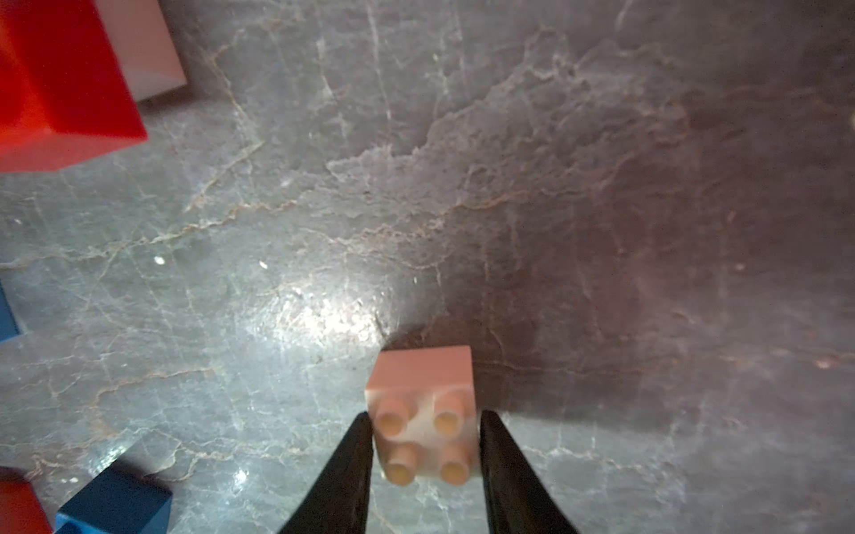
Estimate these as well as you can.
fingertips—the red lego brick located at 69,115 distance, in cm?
About 11.1 cm straight-line.

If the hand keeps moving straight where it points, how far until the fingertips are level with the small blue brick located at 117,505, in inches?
About 0.3 in, forward only.

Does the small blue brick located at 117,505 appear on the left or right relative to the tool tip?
My answer: left.

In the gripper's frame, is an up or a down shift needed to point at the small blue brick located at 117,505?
The gripper should go down.

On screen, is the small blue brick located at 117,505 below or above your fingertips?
The small blue brick located at 117,505 appears below the fingertips in the picture.

